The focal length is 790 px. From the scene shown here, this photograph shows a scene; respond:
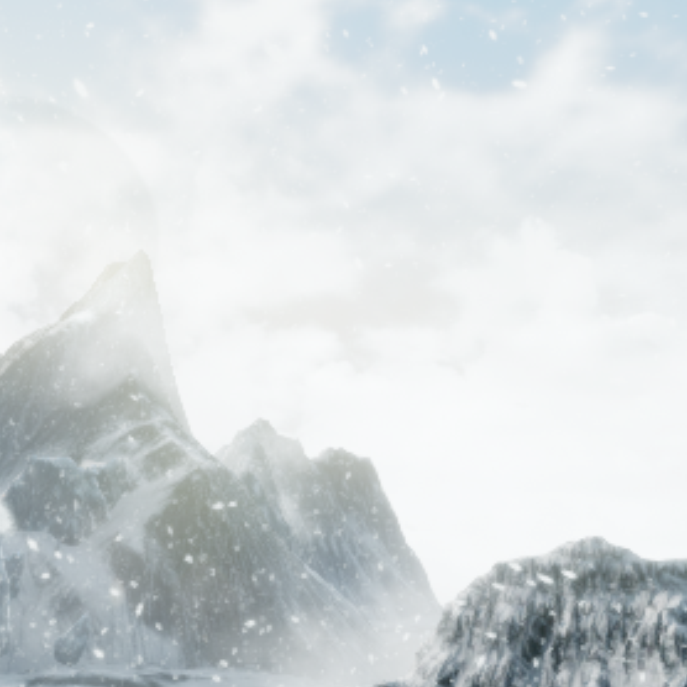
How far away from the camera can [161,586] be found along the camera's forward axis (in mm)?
39139

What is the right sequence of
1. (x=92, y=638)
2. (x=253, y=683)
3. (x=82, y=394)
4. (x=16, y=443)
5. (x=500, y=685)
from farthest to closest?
(x=82, y=394) > (x=16, y=443) > (x=92, y=638) > (x=253, y=683) > (x=500, y=685)

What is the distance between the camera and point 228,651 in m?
38.2

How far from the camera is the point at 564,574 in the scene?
872 inches

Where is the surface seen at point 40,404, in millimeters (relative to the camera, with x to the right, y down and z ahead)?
(-23573, 4885, 58521)

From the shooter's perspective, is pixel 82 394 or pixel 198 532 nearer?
pixel 198 532

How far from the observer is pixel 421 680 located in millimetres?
21146

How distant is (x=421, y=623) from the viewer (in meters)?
72.4

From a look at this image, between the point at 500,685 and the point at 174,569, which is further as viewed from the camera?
the point at 174,569

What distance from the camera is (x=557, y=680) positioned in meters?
20.0

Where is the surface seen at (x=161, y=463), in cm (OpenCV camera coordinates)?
(-1191, 776, 4997)

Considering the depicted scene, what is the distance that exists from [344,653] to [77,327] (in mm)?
37457

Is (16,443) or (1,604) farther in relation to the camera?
(16,443)

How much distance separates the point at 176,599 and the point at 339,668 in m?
8.69

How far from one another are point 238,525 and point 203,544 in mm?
2922

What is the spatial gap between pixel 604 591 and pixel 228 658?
22.0 meters

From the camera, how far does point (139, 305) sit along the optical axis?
70498mm

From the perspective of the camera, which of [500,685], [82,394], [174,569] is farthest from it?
[82,394]

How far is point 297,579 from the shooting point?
44.8 meters

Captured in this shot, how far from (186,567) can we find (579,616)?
24404 mm

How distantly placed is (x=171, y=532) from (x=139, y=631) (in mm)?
6628

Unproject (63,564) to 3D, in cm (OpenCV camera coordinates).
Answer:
(-1404, 1100, 3823)

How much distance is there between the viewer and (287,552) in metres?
48.1
